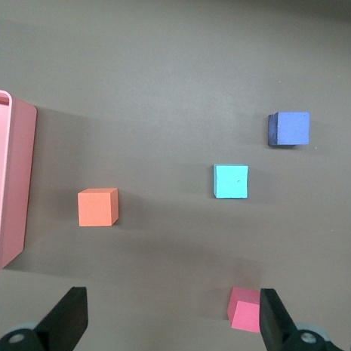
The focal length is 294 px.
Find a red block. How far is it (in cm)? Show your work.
Location: (248, 310)
Opposite edges: (243, 329), (244, 288)
Apparent size = sqrt((244 - 243)**2 + (329 - 288)**2) = 41 px
Real size ~ 8.0 cm
Distance = focal length * real size / apparent size = 294 * 8.0 / 41 = 57.4 cm
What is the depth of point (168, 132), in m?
0.58
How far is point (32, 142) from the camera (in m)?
0.57
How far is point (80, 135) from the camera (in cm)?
57.9
